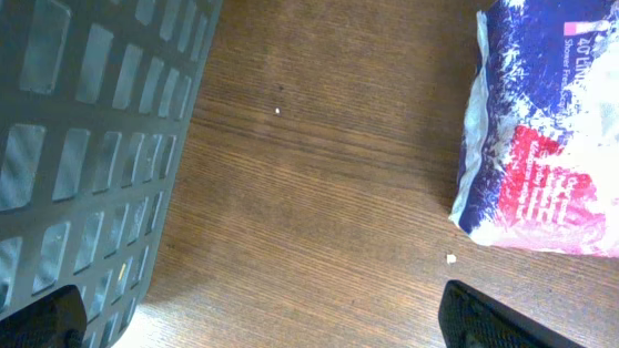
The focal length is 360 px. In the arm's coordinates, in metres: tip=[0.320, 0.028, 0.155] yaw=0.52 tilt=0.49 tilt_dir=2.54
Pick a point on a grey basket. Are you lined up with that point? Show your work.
Grey basket: at (58, 58)
Where the gripper would land: (316, 219)
Offset right in the picture ≈ -0.067 m
Offset up in the picture ≈ 0.070 m
Picture right, in the arm's axes = (cos(yaw), sin(yaw)) = (cos(0.52), sin(0.52)) = (0.868, 0.497)
Picture up, in the arm's axes = (-sin(yaw), cos(yaw)) = (-0.497, 0.868)
Move = offset right × picture right + offset up × picture up = -0.067 × (0.868, 0.497) + 0.070 × (-0.497, 0.868) = (-0.093, 0.027) m
Target = tip + move = (0.320, 0.028) + (-0.093, 0.027) = (0.227, 0.055) m
Distance to move = √((-0.093)² + 0.027²) = 0.097 m
Lined up (within 0.02 m)? 0.097 ≥ 0.02, so no
